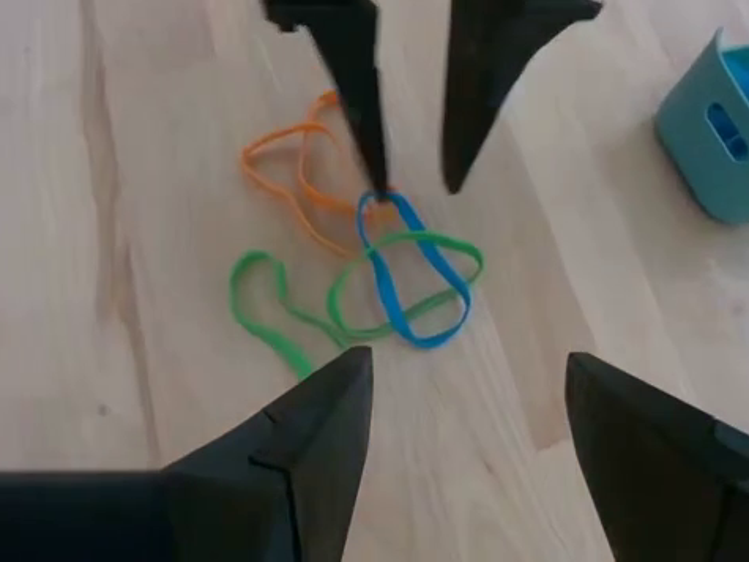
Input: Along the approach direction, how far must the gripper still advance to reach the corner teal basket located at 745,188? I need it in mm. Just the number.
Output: 169
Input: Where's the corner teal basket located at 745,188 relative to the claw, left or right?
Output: right
